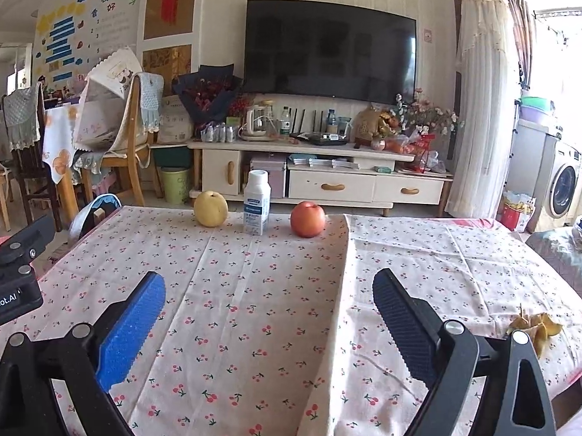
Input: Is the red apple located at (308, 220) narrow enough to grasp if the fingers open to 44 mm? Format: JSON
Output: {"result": false}
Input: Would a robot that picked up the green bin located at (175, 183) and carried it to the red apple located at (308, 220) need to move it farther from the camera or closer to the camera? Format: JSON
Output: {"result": "closer"}
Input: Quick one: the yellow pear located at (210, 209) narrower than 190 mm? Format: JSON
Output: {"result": true}
